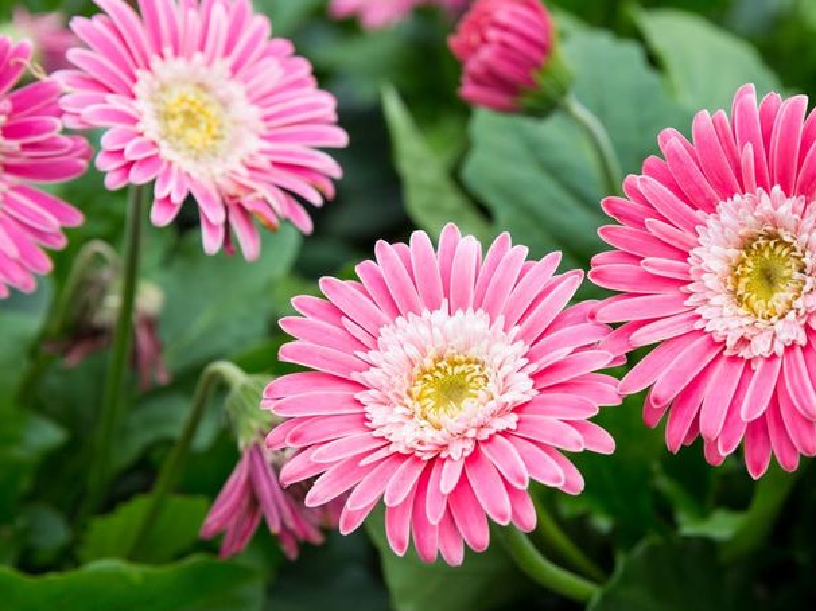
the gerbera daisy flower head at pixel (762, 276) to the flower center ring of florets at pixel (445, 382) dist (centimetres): 8.5
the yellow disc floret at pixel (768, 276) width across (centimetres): 2.1
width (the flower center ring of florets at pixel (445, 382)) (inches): 1.7
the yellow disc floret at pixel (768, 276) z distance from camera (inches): 19.2
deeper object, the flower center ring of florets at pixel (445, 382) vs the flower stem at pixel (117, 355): flower stem
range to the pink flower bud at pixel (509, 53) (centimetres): 58.4
